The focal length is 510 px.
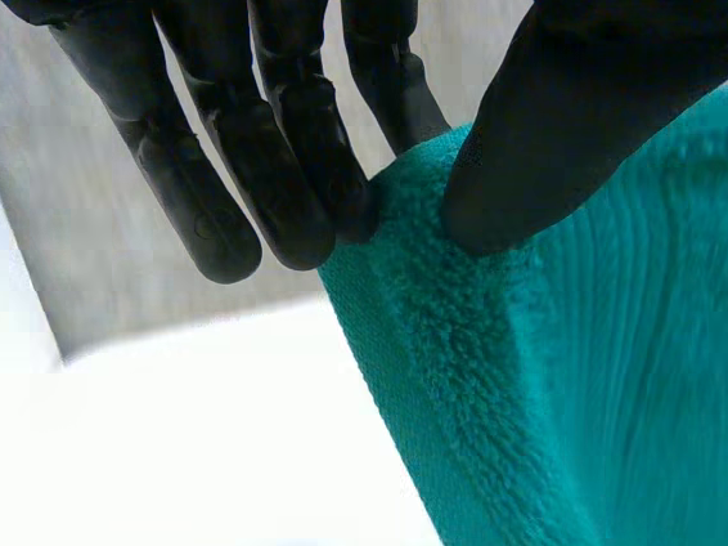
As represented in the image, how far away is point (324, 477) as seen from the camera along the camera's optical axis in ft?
1.275

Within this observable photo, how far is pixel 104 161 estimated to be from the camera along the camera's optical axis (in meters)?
0.630

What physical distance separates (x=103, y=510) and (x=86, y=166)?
42.4cm

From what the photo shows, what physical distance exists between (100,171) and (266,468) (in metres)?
0.444

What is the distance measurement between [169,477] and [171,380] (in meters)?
0.173

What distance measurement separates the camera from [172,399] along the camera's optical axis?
53.0 centimetres

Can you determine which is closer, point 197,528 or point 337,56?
point 197,528

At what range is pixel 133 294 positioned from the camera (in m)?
0.687

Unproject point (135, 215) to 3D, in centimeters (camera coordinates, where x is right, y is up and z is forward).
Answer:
(-29.9, 7.5, 65.7)

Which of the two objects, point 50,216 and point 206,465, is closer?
point 206,465

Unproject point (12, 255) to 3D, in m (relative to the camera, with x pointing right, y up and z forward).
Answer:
(-0.429, 0.021, 0.608)

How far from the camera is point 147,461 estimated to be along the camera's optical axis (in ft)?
1.437

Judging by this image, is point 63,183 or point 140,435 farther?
point 63,183

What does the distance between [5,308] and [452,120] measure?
1.990 ft

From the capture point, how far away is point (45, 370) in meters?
0.622

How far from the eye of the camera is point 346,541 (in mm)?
328

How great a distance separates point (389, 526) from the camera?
336 mm

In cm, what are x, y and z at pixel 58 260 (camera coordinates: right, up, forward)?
(-40.0, 1.6, 65.4)

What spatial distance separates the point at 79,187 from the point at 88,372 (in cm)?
23.4

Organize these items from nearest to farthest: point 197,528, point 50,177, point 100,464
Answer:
point 197,528 < point 100,464 < point 50,177

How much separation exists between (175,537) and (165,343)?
357mm

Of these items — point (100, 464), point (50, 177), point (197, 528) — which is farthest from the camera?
point (50, 177)

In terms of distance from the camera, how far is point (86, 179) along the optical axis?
0.632m
